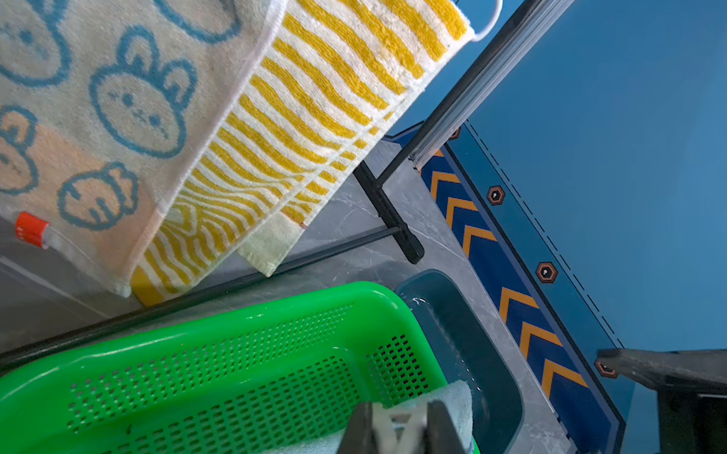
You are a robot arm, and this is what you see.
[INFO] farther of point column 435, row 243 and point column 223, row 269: Point column 435, row 243.
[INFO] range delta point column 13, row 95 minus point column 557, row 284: -51.1 centimeters.
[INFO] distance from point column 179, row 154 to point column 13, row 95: 8.2 centimeters.
